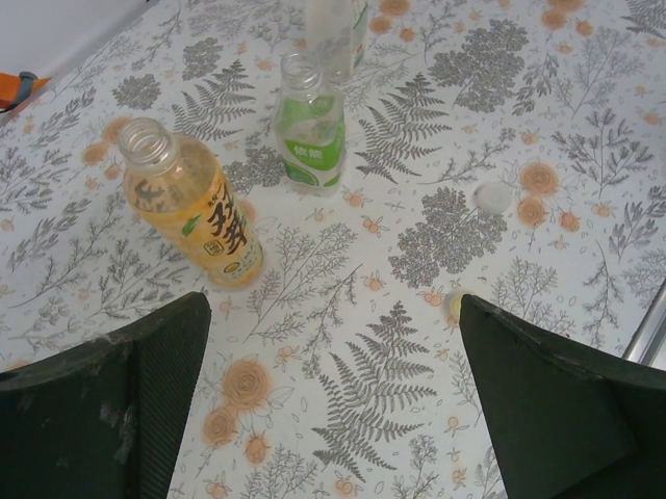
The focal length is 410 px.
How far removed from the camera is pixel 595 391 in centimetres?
7.5

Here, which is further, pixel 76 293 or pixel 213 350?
pixel 76 293

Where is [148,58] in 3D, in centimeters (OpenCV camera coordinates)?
(-23.7, -25.2, 53.0)

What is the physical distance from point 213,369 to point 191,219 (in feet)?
0.590

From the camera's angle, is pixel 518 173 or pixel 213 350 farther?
pixel 518 173

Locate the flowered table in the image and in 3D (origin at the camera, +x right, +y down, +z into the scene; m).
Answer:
(583, 125), at (0.287, -0.142, 0.456)

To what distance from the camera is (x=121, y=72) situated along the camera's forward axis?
0.524 m

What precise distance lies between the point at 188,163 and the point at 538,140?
385 millimetres

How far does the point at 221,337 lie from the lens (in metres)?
0.392

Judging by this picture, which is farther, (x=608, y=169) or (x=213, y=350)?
(x=608, y=169)

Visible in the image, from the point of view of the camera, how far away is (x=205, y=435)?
36.1 cm

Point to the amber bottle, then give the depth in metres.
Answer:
[193, 204], 0.252 metres

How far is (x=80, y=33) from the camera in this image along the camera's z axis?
554 millimetres

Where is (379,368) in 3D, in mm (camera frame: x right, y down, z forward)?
(46, 109, 374)

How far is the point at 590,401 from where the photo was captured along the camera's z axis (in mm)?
76

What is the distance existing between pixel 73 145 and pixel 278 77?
0.261m

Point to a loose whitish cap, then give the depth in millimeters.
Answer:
[492,197], 425 millimeters

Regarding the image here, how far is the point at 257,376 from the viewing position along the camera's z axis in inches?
14.85

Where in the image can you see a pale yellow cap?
[455, 304]

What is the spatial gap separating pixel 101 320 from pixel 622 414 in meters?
0.439

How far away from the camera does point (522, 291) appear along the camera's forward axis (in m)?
0.392
